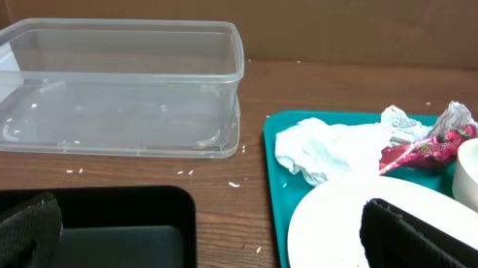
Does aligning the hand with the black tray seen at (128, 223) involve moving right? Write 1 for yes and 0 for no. 0
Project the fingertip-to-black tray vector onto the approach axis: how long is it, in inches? 5.3 inches
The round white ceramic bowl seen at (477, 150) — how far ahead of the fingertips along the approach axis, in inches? 7.1 inches
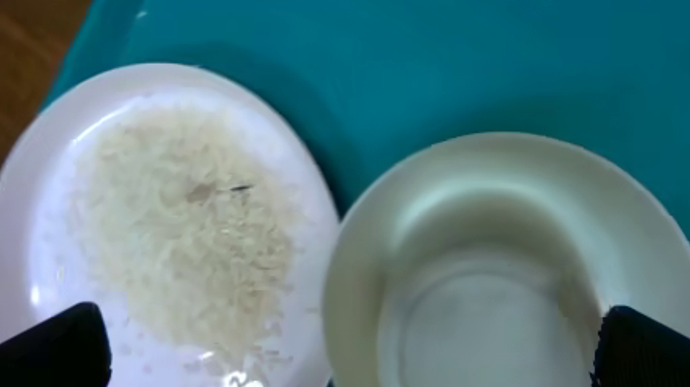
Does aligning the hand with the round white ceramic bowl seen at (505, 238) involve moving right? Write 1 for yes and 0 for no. 1
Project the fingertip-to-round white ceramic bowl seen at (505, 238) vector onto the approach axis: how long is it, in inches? 2.8 inches
